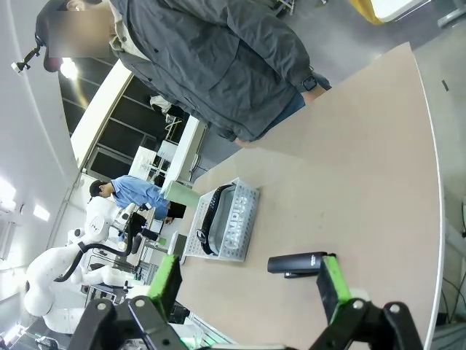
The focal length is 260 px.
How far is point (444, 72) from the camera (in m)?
1.002
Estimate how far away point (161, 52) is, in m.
0.649
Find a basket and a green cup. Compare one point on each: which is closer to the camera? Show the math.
Basket: pixel (242, 215), depth ≈ 65.8 cm
Green cup: pixel (178, 193), depth ≈ 106.1 cm
Compare the depths: 65.8 < 106.1
Closer to the camera: basket
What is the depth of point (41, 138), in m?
2.723
